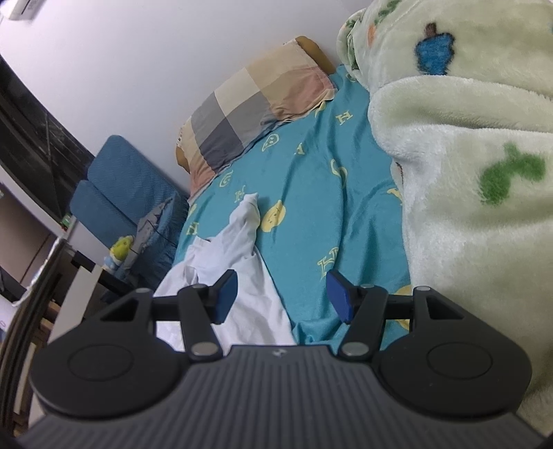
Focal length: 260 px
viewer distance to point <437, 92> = 155 millimeters.
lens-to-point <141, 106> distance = 1127 millimeters.
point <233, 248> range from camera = 465 millimeters.
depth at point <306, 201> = 496 millimeters.
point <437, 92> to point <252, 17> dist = 1154 millimeters.
